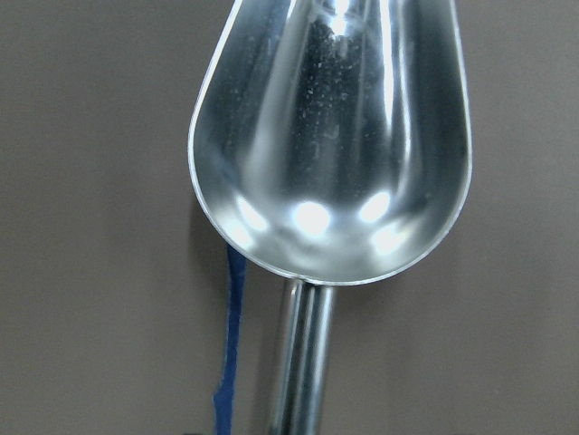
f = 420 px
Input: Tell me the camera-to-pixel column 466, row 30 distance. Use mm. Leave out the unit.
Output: 187
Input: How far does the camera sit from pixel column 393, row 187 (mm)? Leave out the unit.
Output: 176
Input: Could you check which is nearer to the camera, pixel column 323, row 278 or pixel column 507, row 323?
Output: pixel column 323, row 278
